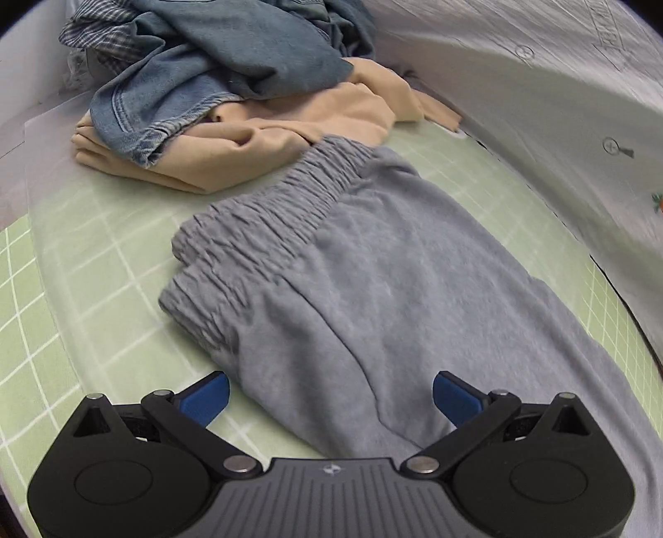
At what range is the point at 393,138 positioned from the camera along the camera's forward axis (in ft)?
1.13

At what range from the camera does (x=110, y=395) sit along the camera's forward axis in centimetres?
13.7

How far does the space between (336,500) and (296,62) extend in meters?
0.33

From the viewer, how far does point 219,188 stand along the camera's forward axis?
0.712ft

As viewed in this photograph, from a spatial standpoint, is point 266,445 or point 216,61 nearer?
point 266,445

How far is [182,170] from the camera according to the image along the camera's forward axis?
0.628ft

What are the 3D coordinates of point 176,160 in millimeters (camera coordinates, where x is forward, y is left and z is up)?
(188, 112, 102)

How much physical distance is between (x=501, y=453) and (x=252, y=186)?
246mm

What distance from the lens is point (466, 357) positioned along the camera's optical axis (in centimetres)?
18.5

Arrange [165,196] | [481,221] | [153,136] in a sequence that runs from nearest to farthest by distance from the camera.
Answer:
1. [153,136]
2. [165,196]
3. [481,221]

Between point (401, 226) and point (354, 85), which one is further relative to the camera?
point (354, 85)

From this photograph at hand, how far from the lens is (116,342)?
0.15 meters

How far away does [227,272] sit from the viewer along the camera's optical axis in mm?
163

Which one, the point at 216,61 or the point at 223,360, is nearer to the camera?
the point at 223,360

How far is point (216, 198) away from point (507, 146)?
462 mm

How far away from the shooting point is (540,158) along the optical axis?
0.38 m

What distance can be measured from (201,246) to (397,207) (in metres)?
0.15

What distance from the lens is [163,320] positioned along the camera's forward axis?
168 mm

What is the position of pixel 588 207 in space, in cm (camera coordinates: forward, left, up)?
(35.3, -41.7, 15.2)

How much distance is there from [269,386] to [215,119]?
8.80 inches

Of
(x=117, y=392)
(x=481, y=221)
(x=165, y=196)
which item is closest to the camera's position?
(x=117, y=392)

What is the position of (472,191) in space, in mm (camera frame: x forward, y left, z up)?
(335, -174, 135)

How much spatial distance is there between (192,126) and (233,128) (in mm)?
46
